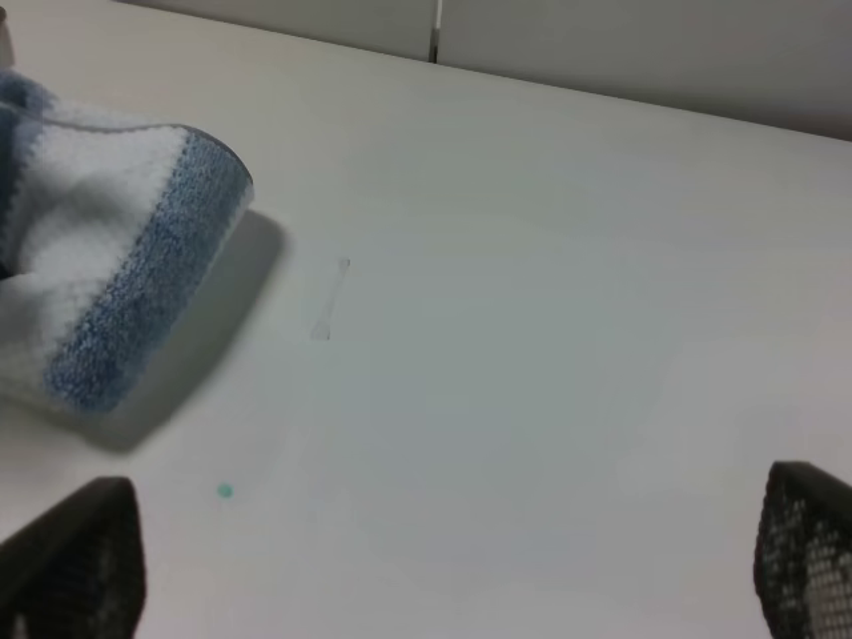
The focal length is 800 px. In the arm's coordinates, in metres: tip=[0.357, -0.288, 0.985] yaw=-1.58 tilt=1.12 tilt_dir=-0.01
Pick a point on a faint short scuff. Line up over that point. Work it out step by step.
Faint short scuff: pixel (329, 298)
Where the gripper would land: below the image
Gap right in the image ≈ -0.060 m
Gap up in the image ≈ 0.279 m
Image right, in the arm's axes = (cos(yaw), sin(yaw)) = (cos(-1.58), sin(-1.58)) = (-0.009, -1.000)
Image up, in the arm's axes = (-sin(yaw), cos(yaw)) = (1.000, -0.009)
Move = gap right * image right + gap up * image up = -0.060 * (-0.009, -1.000) + 0.279 * (1.000, -0.009) = (0.280, 0.057) m
Target = tip + move = (0.357, -0.288) + (0.280, 0.057) = (0.637, -0.231) m
Length of the move = sqrt(0.280^2 + 0.057^2) = 0.286 m
Lined up to begin with (within 0.02 m)? 0.286 >= 0.02, so no
